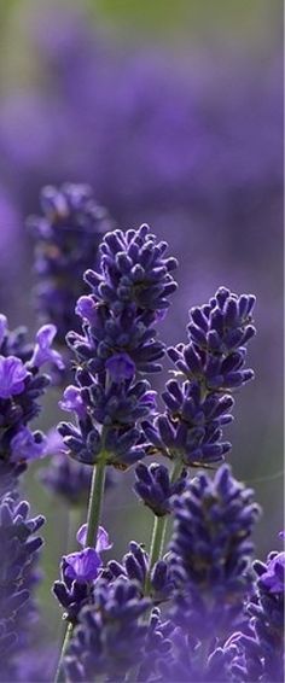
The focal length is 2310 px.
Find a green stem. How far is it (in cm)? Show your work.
Pixel: (160, 532)
Opposite edges: (146, 594), (178, 460)
Span in pixels = √((178 - 146)² + (594 - 460)²) = 138 px
Physical span ≈ 2.5 cm
Depth = focal length × physical span / span in pixels = 2310 × 2.5 / 138 = 41.8 cm
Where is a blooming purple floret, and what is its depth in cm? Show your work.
Pixel: (117, 349)
Opposite edges: (96, 462), (141, 226)
Span in pixels = √((141 - 96)² + (462 - 226)²) = 240 px
Physical span ≈ 4.4 cm
Depth = focal length × physical span / span in pixels = 2310 × 4.4 / 240 = 42.4 cm
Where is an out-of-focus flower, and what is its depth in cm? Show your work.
Pixel: (213, 553)
Opposite edges: (208, 636), (221, 466)
Span in pixels = √((221 - 208)² + (636 - 466)²) = 170 px
Physical span ≈ 2.7 cm
Depth = focal length × physical span / span in pixels = 2310 × 2.7 / 170 = 36.7 cm
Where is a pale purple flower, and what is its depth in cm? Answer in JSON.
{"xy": [46, 348], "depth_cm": 48.0}
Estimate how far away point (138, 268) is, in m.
0.420
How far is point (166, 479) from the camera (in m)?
0.425
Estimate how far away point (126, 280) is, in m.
0.420
